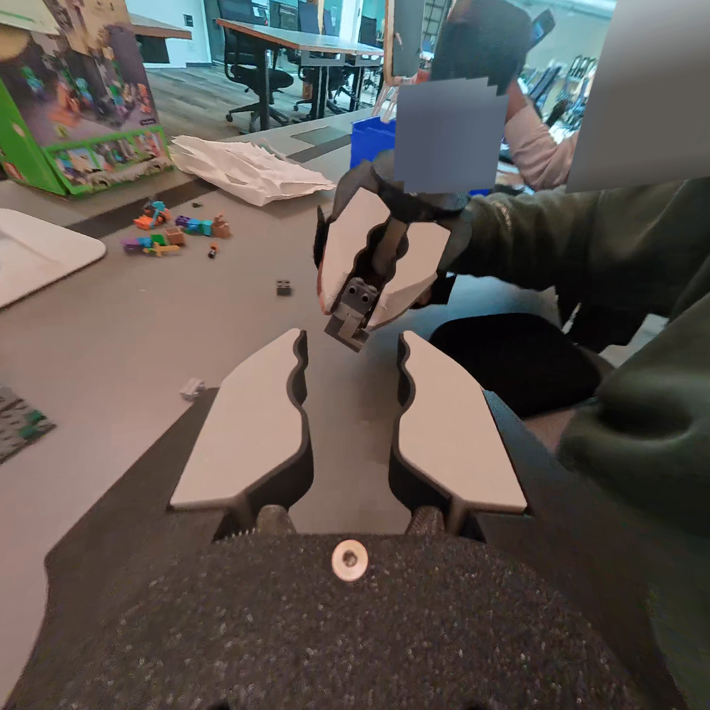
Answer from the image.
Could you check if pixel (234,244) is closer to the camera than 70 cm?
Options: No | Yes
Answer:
Yes
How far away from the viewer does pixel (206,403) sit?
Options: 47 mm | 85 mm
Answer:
85 mm
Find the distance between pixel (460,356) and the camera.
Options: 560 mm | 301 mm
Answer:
301 mm
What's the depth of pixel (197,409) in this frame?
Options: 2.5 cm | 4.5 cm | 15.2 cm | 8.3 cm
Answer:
8.3 cm
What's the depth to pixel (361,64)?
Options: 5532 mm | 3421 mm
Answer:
3421 mm
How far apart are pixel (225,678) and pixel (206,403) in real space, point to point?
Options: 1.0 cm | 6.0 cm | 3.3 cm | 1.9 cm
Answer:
6.0 cm
